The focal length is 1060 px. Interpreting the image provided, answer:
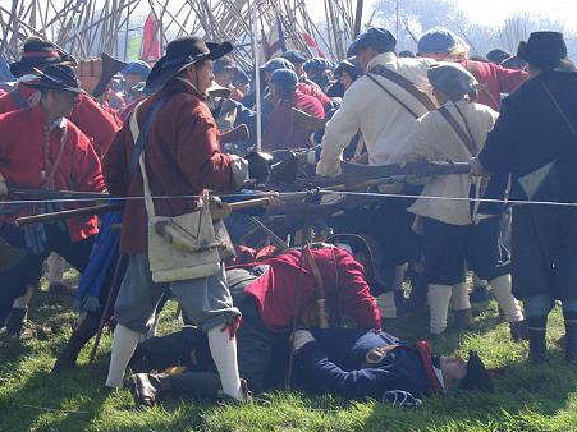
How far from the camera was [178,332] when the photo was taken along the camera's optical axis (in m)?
6.08

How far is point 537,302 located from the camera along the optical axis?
246 inches

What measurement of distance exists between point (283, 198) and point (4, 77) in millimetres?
6331

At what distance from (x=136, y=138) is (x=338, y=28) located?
11030mm

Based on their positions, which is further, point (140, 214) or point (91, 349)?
point (91, 349)

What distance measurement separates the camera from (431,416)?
16.7ft

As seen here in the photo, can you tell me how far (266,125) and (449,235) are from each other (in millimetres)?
3868

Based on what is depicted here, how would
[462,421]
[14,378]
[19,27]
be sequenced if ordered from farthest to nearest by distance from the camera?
[19,27] > [14,378] > [462,421]

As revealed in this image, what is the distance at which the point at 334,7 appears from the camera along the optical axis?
16.1 meters

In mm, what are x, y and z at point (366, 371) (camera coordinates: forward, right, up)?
(5529, 408, -812)

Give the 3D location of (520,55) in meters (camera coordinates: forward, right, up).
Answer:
(6.31, 1.38, 0.96)

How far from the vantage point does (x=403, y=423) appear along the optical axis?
5.00 metres

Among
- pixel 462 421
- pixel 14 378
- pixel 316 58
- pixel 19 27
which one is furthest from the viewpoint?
pixel 316 58

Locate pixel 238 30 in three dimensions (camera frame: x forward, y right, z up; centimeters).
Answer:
(1549, -73, 273)

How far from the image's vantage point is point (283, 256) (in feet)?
20.2

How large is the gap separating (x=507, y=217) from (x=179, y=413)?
168 inches

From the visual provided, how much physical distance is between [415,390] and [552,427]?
76 cm

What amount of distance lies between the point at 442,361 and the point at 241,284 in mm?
1212

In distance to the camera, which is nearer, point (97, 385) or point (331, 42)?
point (97, 385)

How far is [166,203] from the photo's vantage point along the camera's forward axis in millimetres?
5324

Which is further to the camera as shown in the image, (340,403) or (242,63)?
(242,63)

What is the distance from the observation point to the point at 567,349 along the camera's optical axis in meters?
6.28

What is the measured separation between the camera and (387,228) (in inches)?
299
